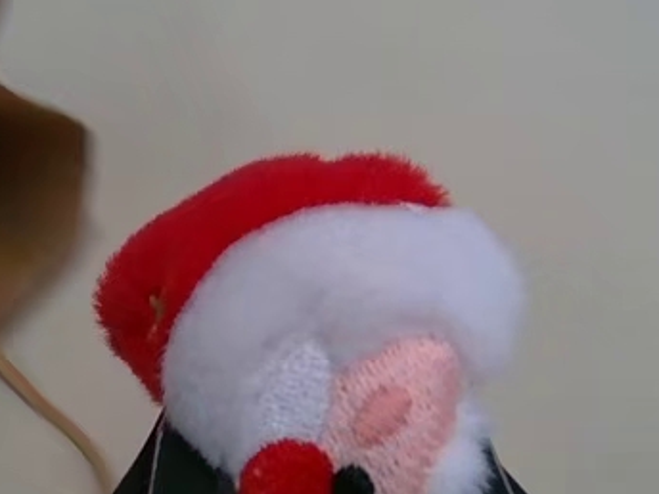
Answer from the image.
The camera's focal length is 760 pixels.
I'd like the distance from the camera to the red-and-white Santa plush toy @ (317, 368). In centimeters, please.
~7.1 centimeters
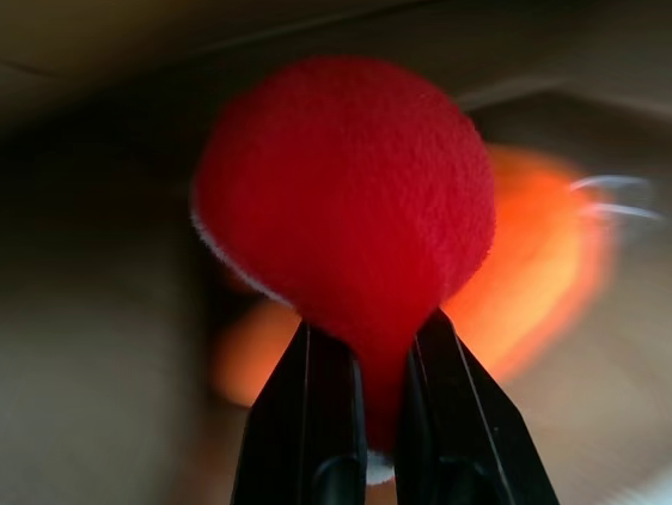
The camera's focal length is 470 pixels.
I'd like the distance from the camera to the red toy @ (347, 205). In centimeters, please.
~7.0 centimeters
